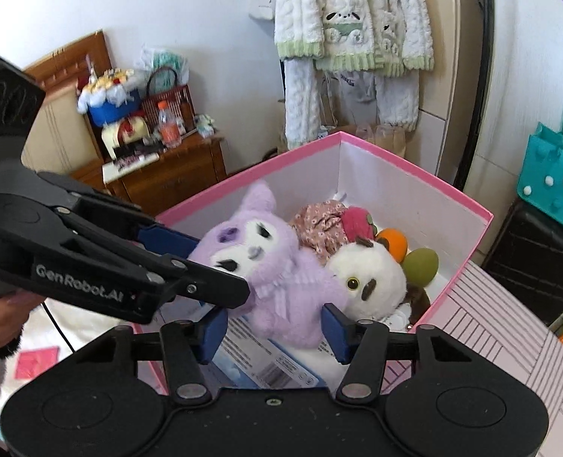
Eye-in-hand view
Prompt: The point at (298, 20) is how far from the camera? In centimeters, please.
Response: 60.0 cm

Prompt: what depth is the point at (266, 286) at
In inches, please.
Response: 6.1 in

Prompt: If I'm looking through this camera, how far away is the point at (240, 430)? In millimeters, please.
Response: 43 mm

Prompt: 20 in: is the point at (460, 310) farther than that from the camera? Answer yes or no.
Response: no

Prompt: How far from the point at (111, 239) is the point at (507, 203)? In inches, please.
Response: 43.4 in

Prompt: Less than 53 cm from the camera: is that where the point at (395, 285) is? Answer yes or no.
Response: yes

